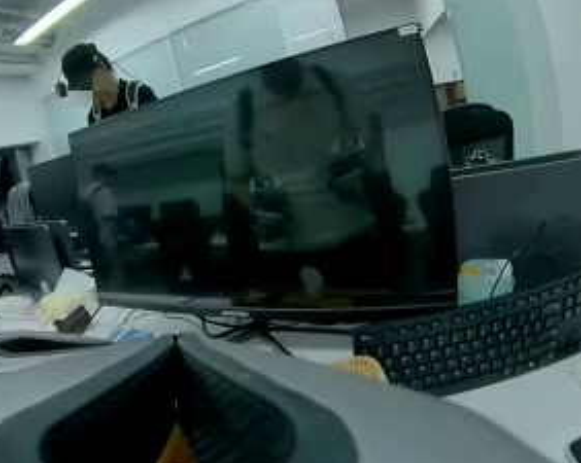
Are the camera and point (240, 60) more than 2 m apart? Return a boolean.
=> True
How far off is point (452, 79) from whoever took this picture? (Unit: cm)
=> About 256.5 cm.
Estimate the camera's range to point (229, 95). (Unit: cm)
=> About 40.6 cm.
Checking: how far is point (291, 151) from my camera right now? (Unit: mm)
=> About 410 mm.
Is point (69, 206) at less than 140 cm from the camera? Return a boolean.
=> True
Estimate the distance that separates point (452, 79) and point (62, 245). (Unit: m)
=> About 3.099 m.
